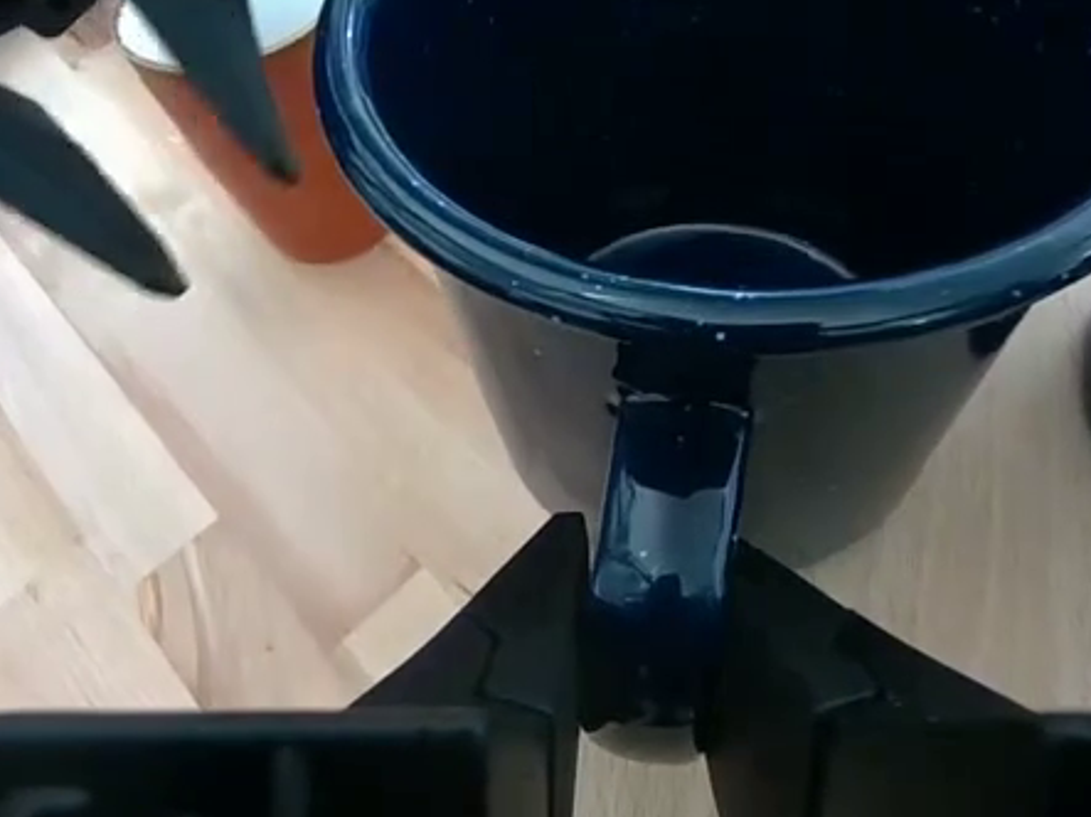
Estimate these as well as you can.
Could you tell me the width of the handle?
0.014 meters
How much distance separates the camera from the handle?
0.086 meters
Estimate the distance from the camera to the dark mug at (x=902, y=134).
0.143 meters
Give an estimate of the overall length of the handle.
0.038 meters
